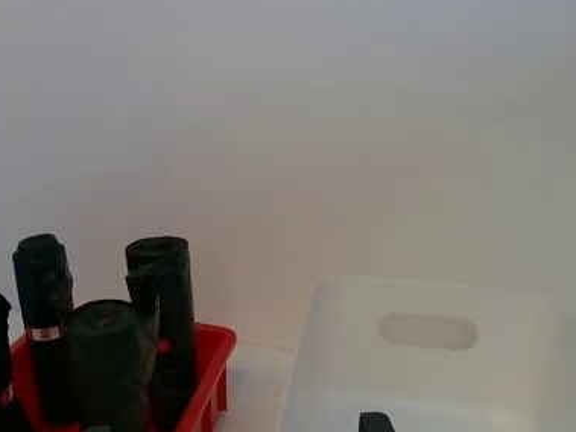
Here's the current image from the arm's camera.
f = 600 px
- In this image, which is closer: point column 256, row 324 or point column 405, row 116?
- point column 405, row 116
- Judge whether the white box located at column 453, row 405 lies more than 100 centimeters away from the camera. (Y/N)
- N
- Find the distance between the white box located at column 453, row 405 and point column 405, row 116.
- about 25.2 centimeters
